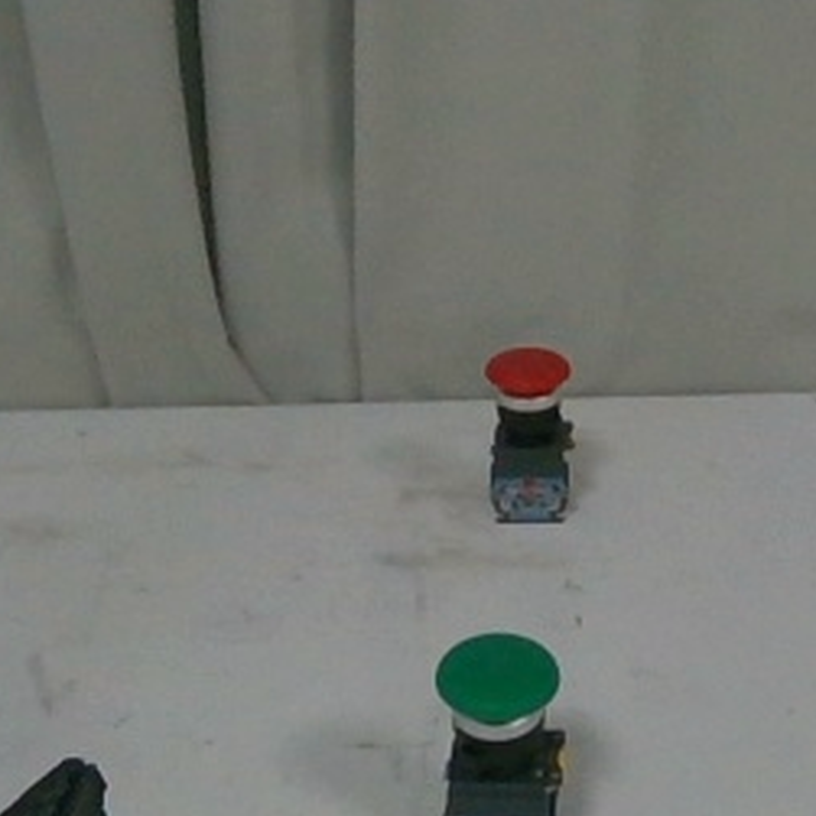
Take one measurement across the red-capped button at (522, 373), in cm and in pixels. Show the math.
True span ≈ 3.7 cm
Edge pixels: (486, 373), (570, 373)
Span in the image = 570 − 486 = 84 px
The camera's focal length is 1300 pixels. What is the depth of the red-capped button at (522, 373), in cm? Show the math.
Distance = focal length × true span / span in the image = 1300 × 3.7 / 84 = 57.3 cm
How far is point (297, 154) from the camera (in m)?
0.616
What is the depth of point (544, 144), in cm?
61.0
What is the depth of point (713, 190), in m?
0.628
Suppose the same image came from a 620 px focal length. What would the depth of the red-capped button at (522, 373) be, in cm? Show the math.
Distance = focal length × true span / span in the image = 620 × 3.7 / 84 = 27.3 cm
